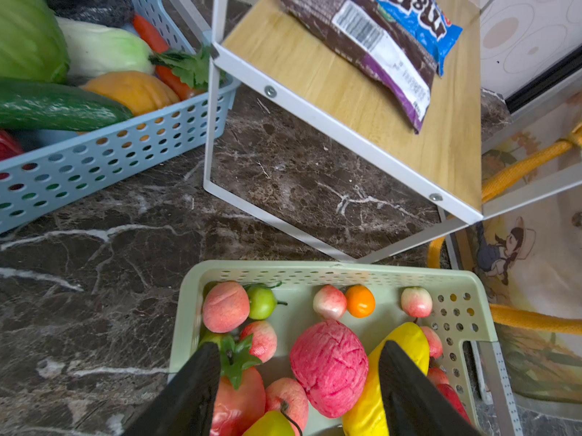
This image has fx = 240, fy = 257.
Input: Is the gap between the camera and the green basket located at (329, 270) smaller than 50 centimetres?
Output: yes
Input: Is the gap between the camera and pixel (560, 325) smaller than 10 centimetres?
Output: no
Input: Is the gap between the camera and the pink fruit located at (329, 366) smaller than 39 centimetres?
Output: yes
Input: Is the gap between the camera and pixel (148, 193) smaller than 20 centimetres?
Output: no
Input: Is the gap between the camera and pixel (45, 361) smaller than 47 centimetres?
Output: yes
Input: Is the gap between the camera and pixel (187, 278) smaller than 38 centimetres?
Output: yes
